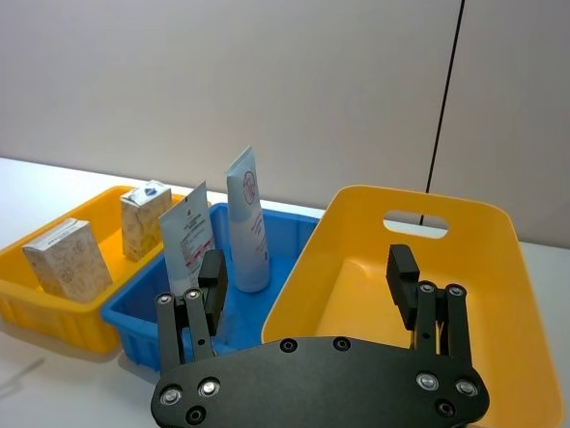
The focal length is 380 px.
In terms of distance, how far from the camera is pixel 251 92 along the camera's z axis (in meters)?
0.615

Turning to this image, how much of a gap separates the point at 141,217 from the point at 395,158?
384mm

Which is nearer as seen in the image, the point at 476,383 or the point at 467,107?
the point at 476,383

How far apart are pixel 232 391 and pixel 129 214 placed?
1.375 feet

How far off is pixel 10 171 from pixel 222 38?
0.570 metres

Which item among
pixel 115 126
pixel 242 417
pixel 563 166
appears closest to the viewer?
pixel 242 417

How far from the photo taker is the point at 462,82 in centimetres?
50.8

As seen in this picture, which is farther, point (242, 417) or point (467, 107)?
point (467, 107)

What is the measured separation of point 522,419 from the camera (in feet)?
0.889

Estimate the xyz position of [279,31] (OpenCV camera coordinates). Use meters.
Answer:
(-0.008, -0.267, 0.552)

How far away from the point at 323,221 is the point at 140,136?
1.583 ft

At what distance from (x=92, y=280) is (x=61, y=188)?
0.407 m

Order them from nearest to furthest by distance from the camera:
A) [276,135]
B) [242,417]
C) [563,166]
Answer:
1. [242,417]
2. [563,166]
3. [276,135]

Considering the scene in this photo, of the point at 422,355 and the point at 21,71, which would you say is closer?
the point at 422,355

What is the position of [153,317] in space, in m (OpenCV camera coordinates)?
(-0.147, 0.116, 0.425)

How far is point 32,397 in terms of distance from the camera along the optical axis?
36.3 centimetres

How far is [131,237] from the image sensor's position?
0.506m

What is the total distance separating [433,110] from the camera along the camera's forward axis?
53.9 centimetres

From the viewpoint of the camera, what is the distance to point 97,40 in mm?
661

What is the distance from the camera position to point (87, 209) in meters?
0.538

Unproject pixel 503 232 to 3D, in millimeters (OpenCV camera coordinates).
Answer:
(241, 20, 410)

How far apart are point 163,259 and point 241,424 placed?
35.3cm

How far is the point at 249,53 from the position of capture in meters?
0.584
